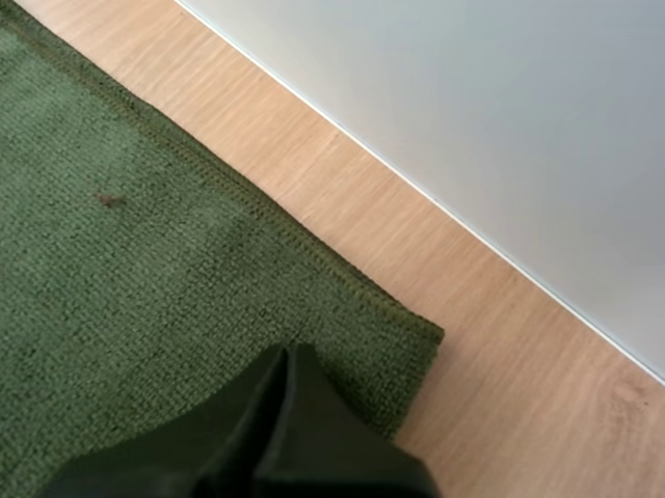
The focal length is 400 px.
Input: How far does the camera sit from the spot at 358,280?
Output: approximately 13.1 centimeters
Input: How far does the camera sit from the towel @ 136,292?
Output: approximately 13.0 centimeters
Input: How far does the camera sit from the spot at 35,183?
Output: approximately 14.4 centimeters
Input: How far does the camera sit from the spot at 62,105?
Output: approximately 16.1 centimeters
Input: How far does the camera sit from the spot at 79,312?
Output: approximately 12.8 centimeters
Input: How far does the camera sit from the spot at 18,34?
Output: approximately 17.5 centimeters
